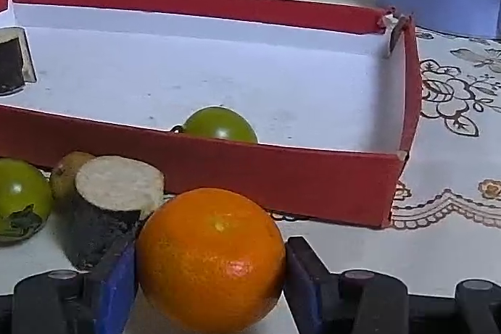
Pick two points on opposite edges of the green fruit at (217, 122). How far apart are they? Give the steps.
True size ≈ 2.8 cm
Edges: (187, 118), (251, 127)
Apparent size = √((251 − 187)² + (127 − 118)²) = 65 px
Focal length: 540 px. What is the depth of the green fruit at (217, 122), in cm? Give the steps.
Distance = focal length × true size ÷ apparent size = 540 × 2.8 ÷ 65 = 23.3 cm
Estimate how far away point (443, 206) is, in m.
0.225
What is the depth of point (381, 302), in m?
0.084
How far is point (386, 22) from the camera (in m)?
0.355
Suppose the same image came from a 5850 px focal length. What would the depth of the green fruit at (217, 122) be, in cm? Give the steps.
Distance = focal length × true size ÷ apparent size = 5850 × 2.8 ÷ 65 = 252.0 cm
